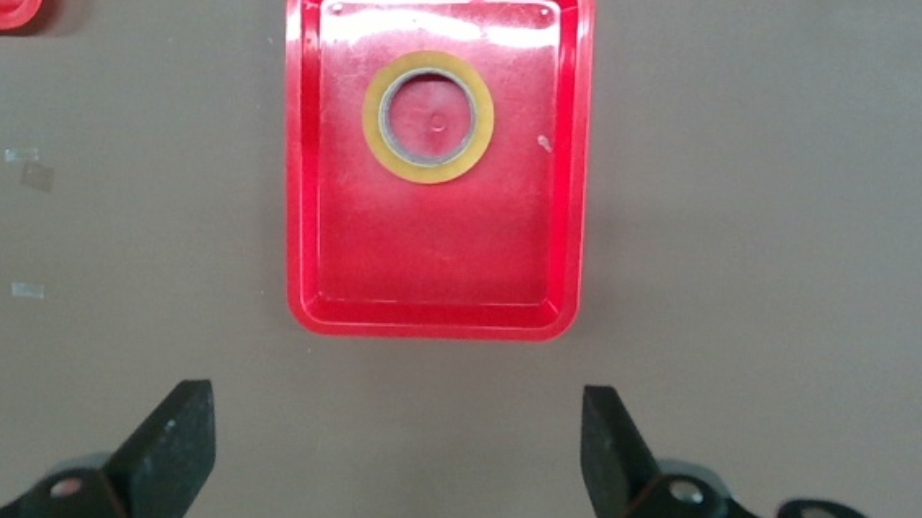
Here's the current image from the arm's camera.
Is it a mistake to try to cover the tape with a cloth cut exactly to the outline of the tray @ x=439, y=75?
No
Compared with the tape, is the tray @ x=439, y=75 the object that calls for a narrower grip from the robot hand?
No
